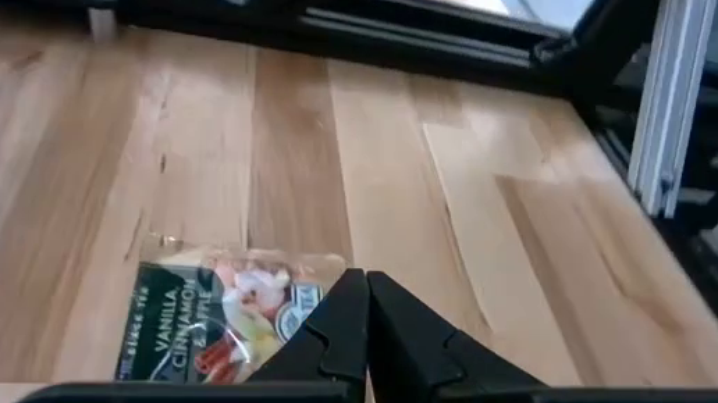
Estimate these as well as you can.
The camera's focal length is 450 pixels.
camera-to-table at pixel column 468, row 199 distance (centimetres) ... 23.9
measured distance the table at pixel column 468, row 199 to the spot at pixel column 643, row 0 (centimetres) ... 17.3
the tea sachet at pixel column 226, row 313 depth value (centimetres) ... 15.4
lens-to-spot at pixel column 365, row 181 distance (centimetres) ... 22.6
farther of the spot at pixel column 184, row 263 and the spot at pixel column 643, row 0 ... spot at pixel column 643, row 0
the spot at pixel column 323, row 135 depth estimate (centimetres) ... 24.0
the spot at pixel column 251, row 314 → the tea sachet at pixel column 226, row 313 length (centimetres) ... 0.9
